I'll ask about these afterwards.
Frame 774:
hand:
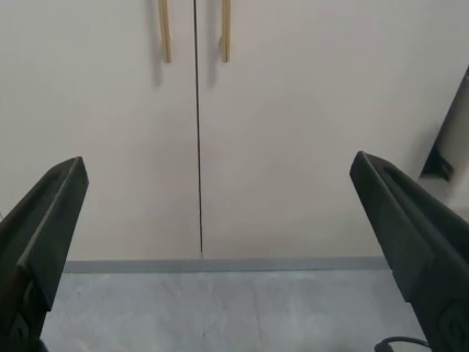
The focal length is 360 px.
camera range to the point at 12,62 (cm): 48.5
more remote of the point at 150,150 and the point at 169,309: point at 169,309
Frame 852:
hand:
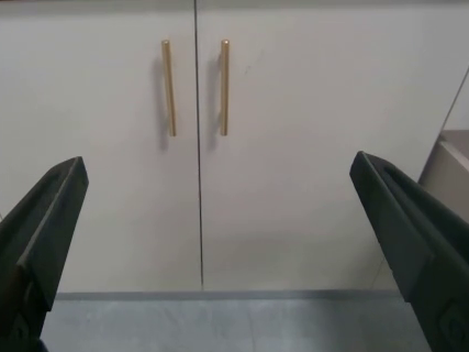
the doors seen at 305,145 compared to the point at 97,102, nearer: point at 97,102
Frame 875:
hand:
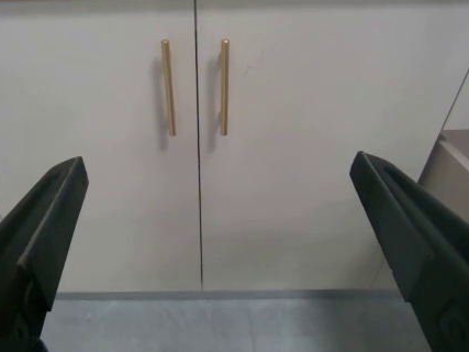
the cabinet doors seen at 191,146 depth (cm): 59.8
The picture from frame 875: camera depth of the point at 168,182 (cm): 63.9
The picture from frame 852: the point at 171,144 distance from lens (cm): 59.3
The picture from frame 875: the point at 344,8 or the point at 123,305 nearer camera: point at 344,8
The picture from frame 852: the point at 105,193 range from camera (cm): 64.2
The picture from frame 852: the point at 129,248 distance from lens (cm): 73.4
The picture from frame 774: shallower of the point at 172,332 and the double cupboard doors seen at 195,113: double cupboard doors seen at 195,113
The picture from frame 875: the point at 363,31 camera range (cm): 51.0
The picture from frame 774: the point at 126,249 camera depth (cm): 73.5
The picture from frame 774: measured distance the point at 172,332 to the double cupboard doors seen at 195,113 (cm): 46.9
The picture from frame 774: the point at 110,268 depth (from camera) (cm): 82.7
